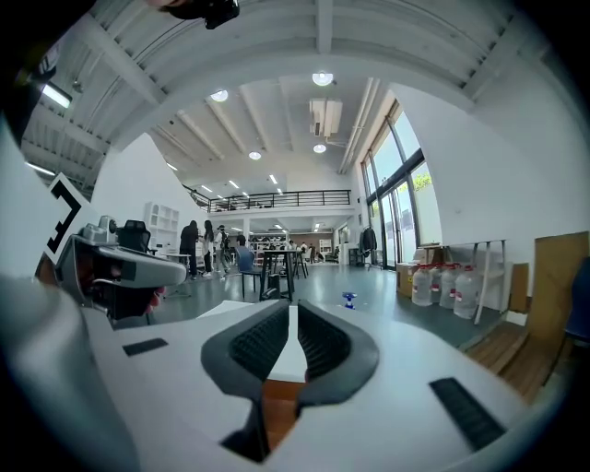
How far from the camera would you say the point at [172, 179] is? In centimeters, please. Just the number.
324.0
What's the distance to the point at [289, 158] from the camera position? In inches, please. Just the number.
267.8
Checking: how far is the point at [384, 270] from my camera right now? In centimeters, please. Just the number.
383.0
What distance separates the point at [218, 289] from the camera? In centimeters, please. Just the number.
225.8
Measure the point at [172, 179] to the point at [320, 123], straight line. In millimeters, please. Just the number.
5089
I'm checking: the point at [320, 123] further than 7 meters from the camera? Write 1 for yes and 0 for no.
0
